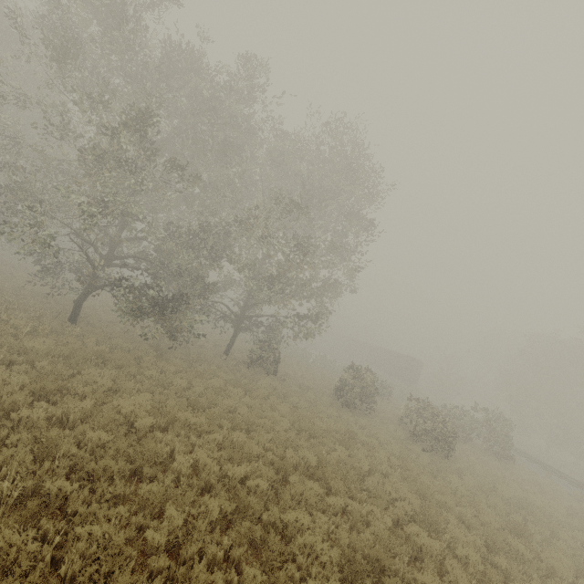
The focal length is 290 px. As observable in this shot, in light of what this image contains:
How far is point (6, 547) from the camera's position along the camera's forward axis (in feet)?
12.7

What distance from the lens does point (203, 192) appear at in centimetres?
1705

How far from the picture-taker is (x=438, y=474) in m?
13.2

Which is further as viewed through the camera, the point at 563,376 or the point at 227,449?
the point at 563,376

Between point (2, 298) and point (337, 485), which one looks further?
point (2, 298)

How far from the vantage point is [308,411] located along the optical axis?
51.1ft

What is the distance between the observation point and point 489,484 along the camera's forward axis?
14.0 metres

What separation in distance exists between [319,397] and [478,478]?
948 centimetres

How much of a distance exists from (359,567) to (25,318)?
15.5 m

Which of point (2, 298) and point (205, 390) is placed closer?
point (205, 390)

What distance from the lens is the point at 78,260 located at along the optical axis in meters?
18.2

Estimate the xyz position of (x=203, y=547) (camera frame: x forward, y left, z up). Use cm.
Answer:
(509, 155, -445)

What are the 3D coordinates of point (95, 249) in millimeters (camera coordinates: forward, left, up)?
(15398, 10370, 2238)

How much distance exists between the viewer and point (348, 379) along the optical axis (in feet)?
65.2

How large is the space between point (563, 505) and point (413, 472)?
9880 mm

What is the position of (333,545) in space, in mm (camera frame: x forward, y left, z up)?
(6410, -911, -5559)

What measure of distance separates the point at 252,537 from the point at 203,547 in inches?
40.0

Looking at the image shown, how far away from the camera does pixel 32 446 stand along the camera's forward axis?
19.0ft

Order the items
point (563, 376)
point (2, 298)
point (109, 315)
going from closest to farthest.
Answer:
point (2, 298), point (109, 315), point (563, 376)

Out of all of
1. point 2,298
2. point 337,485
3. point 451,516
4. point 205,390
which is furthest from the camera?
point 2,298
